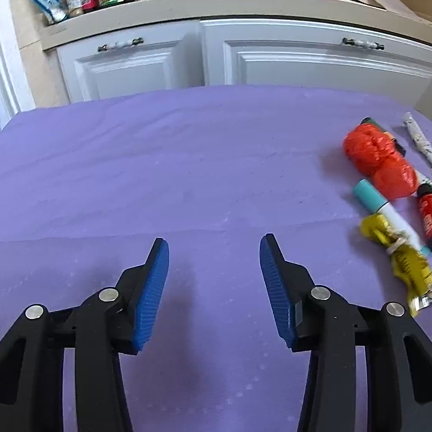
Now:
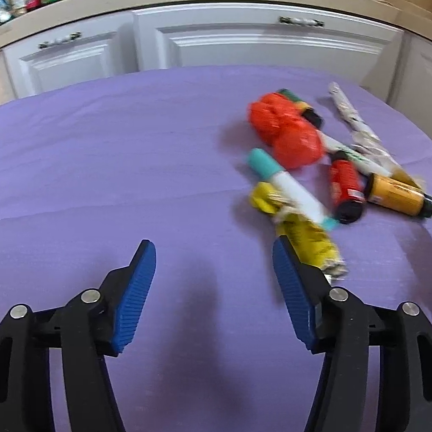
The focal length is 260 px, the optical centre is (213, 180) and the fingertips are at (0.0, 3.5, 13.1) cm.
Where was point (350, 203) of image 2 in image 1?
out of view
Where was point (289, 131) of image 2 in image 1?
[390, 165]
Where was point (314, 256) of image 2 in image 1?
[422, 281]
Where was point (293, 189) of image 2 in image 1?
[397, 221]
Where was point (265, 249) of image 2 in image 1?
[380, 277]
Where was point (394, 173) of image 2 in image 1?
out of view
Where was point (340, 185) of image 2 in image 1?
out of view
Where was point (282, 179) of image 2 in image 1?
[388, 211]
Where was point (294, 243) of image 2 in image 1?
[406, 271]
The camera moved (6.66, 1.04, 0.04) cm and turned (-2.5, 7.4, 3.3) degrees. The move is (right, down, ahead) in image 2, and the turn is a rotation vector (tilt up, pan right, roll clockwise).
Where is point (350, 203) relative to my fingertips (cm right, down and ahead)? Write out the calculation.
Same point in image 1: out of view, so can't triangulate
Estimated depth: about 16.3 cm
Right of the camera: about 9.6 cm
Down from the camera: about 1.6 cm
Offset = (right, down, depth) - fingertips = (9.6, 1.6, 16.3) - (0.0, 3.5, 13.1) = (9.6, -1.9, 3.2) cm
Is that point where the fingertips would close? no
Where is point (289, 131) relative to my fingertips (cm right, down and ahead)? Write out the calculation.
Same point in image 1: (390, 165)
Lens distortion: too large to triangulate
Estimated depth: about 20.9 cm
Right of the camera: about 6.4 cm
Down from the camera: about -4.1 cm
Offset = (right, down, depth) - fingertips = (6.4, -4.1, 20.9) - (0.0, 3.5, 13.1) = (6.4, -7.6, 7.8) cm
Is that point where the fingertips would close? no
